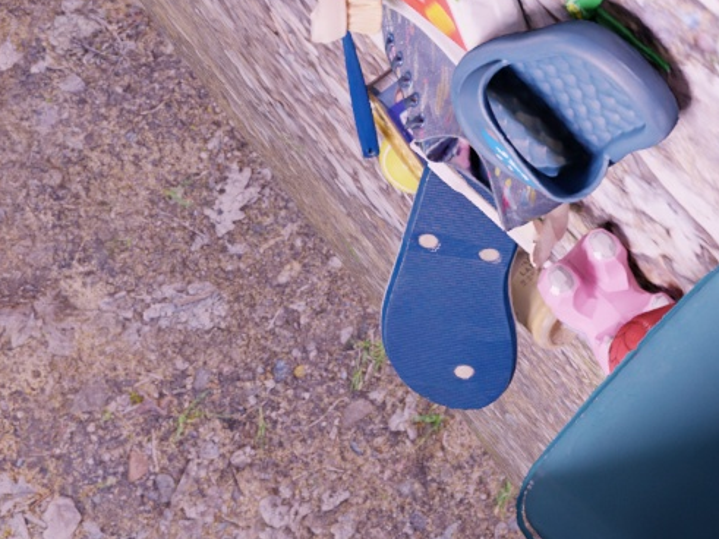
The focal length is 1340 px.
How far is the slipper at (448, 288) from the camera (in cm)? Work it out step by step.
Edges: (481, 211), (424, 397)
Real size across the view ≈ 15.7 cm
Size in the image = √((481 − 424)² + (397 − 211)²) = 195 px
Distance = focal length × real size / size in the image = 1340 × 15.7 / 195 = 107.9 cm
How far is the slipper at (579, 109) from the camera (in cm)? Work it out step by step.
Edges: (472, 150), (653, 65)
Real size across the view ≈ 10.8 cm
Size in the image = √((653 − 472)² + (150 − 65)²) = 200 px
Distance = focal length × real size / size in the image = 1340 × 10.8 / 200 = 72.4 cm
